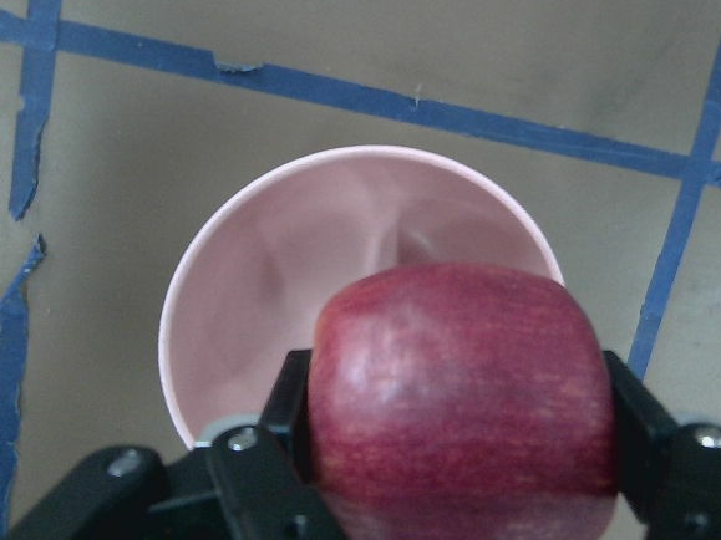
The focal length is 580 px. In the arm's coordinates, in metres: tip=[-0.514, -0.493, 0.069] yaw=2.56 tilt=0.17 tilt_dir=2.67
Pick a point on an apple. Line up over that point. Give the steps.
Apple: at (461, 412)
Where the gripper would land: (450, 380)
Error right in the picture ≈ -0.007 m
Error up in the picture ≈ 0.010 m (measured parallel to the ground, though from here the point appears below the landing spot)
Picture right, in the arm's axes = (cos(yaw), sin(yaw)) = (cos(2.56), sin(2.56)) = (-0.836, 0.549)
Picture up, in the arm's axes = (-sin(yaw), cos(yaw)) = (-0.549, -0.836)
Move = error right * picture right + error up * picture up = -0.007 * (-0.836, 0.549) + 0.010 * (-0.549, -0.836) = (0.000, -0.012) m
New position = tip + move = (-0.514, -0.493) + (0.000, -0.012) = (-0.514, -0.505) m
Distance to move = sqrt(0.000^2 + (-0.012)^2) = 0.012 m
Lined up before the move (within 0.02 m)? 0.012 < 0.02, so yes
